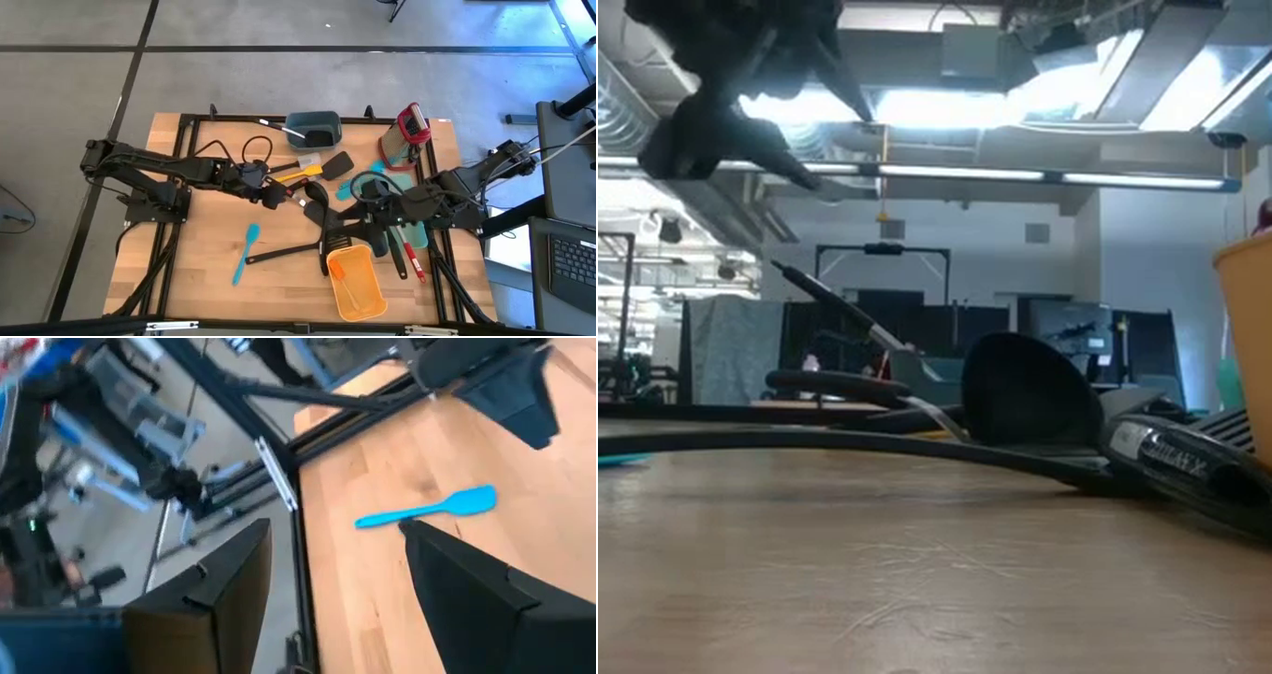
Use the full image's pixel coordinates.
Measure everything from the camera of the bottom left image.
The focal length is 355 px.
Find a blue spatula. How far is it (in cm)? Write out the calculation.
Location: (431, 511)
Endpoints: (358, 528), (496, 496)
Span in the image = √((496 − 358)² + (528 − 496)²) = 142 px
Real span ≈ 20.2 cm
Distance = focal length × real span ÷ span in the image = 355 × 20.2 ÷ 142 = 50.5 cm
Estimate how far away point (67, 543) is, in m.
3.24
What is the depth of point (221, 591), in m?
0.06
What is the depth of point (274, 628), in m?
0.54
